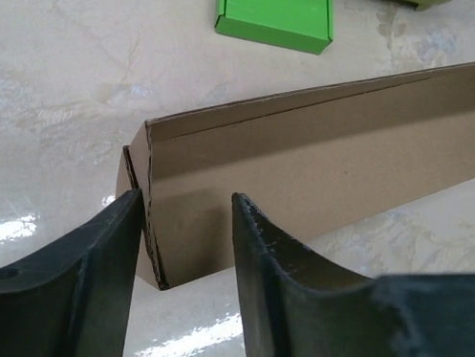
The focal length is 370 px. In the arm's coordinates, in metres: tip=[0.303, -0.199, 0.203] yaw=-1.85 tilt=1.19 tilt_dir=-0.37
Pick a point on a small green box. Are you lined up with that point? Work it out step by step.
Small green box: pixel (271, 6)
Spot straight below the gripper: (173, 212)
Gap right in the picture ≈ 0.120 m
Gap up in the picture ≈ 0.238 m
Picture right, in the arm's axes = (cos(yaw), sin(yaw)) = (cos(-1.85), sin(-1.85)) = (-0.276, -0.961)
Picture up, in the arm's axes = (-sin(yaw), cos(yaw)) = (0.961, -0.276)
Move = gap right × picture right + gap up × picture up = 0.120 × (-0.276, -0.961) + 0.238 × (0.961, -0.276) = (0.196, -0.181) m
Goal = tip + move = (0.303, -0.199) + (0.196, -0.181) = (0.499, -0.380) m
Length of the move = √(0.196² + (-0.181)²) = 0.267 m
Lined up (within 0.02 m)? 0.267 ≥ 0.02, so no
